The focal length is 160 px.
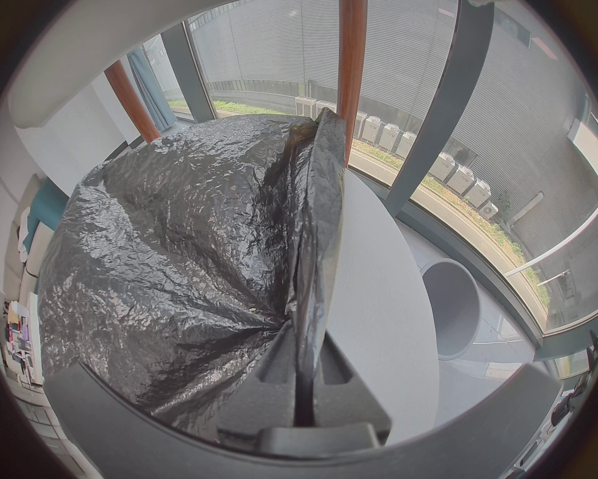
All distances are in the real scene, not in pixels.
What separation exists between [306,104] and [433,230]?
73.9cm

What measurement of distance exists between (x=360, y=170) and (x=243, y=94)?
0.784 metres

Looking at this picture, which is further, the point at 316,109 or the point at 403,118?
the point at 316,109

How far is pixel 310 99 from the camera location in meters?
0.536

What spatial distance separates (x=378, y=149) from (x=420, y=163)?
0.249 m

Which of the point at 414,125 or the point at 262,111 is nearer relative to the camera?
the point at 414,125

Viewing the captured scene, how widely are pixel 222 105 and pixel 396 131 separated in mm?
1117

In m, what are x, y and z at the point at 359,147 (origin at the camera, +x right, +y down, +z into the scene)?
(0.245, -0.373, 0.580)

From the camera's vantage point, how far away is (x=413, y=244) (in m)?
0.570

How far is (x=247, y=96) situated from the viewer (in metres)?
0.694

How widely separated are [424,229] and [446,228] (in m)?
0.114

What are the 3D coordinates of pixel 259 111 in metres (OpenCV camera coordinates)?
(-0.220, -0.717, 0.744)

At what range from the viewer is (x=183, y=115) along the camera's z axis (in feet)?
3.752

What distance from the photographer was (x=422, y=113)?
1.083ft

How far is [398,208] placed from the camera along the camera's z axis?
1.615ft

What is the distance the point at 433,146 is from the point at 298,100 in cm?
57.9

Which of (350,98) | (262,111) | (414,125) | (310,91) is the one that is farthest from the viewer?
(262,111)

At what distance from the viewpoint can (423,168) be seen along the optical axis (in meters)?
0.336

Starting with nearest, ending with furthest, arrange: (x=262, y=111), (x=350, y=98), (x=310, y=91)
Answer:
(x=350, y=98) < (x=310, y=91) < (x=262, y=111)

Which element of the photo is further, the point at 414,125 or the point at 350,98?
the point at 414,125

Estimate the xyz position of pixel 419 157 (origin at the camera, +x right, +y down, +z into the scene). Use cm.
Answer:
(30.6, -20.7, 32.4)

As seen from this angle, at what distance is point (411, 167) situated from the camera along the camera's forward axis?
0.359 meters

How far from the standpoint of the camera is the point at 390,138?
47.0 cm
